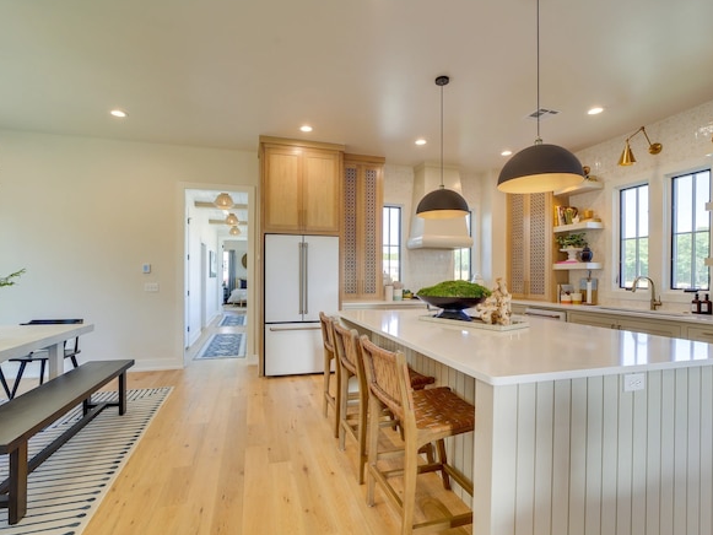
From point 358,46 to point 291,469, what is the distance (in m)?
2.95

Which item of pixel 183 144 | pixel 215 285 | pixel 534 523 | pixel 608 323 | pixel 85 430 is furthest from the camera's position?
pixel 215 285

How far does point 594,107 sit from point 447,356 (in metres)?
3.39

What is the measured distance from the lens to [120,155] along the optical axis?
422cm

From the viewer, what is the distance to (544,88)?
10.2ft

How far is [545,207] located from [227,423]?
4810mm

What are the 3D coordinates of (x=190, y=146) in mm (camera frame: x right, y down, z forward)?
(-2164, -1574, 4444)

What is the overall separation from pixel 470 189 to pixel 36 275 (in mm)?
6109

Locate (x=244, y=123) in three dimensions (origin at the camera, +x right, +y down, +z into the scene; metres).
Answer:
(-1.23, -1.58, 3.76)

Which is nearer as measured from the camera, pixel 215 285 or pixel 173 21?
pixel 173 21

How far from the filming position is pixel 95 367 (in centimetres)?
284

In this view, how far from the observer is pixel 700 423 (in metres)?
1.52

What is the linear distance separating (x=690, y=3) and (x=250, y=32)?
274 centimetres

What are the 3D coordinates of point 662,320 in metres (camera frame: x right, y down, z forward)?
(2.75, 0.48, 3.19)

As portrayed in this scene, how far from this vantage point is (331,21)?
2.27 metres

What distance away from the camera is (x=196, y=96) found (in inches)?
125

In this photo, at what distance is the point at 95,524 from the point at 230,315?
8.37 metres

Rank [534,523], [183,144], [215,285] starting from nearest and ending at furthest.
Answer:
[534,523] < [183,144] < [215,285]

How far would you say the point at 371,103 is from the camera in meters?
3.38

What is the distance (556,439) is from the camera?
4.29ft

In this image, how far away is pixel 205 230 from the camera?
8.26m

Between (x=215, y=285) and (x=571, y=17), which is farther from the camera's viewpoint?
(x=215, y=285)

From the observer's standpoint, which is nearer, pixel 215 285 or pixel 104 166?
pixel 104 166
